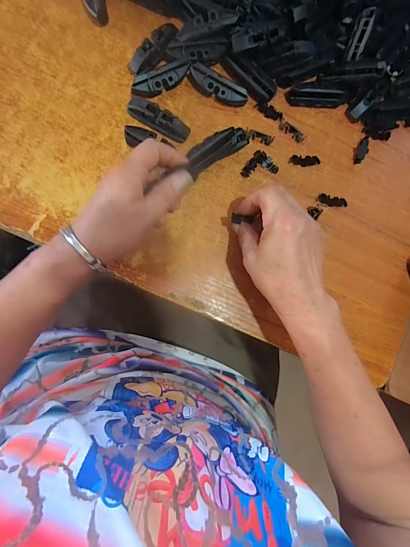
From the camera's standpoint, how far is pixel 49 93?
320 millimetres

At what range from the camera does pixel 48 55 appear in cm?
32.2

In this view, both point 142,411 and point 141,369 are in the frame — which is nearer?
point 142,411

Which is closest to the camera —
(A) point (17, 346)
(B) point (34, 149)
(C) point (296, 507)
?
(C) point (296, 507)

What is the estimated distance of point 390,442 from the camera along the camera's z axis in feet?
0.848

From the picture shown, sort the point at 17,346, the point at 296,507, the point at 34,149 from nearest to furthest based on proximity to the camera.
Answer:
the point at 296,507
the point at 17,346
the point at 34,149

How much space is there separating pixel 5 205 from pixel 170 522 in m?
0.325

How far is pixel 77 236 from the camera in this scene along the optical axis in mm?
233

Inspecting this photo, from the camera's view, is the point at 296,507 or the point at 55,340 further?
the point at 55,340

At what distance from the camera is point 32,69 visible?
31.9cm

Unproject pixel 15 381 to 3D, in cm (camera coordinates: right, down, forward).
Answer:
(-23.1, 13.2, 35.2)

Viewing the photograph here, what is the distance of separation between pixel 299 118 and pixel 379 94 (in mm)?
102

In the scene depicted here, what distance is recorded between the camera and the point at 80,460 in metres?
0.183

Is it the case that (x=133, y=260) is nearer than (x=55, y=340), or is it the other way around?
(x=133, y=260)

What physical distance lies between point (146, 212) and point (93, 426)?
0.574 ft

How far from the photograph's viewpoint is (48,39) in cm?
32.4

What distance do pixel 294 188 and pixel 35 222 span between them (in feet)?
0.984

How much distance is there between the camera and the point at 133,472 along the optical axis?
19.7cm

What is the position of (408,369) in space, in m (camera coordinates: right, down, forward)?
(0.257, 0.122, 0.365)

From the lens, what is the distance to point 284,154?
355 millimetres

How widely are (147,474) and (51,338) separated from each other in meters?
0.248

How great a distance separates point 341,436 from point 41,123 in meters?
0.441

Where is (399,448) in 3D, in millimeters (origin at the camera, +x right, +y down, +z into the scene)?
(175, 158, 260)
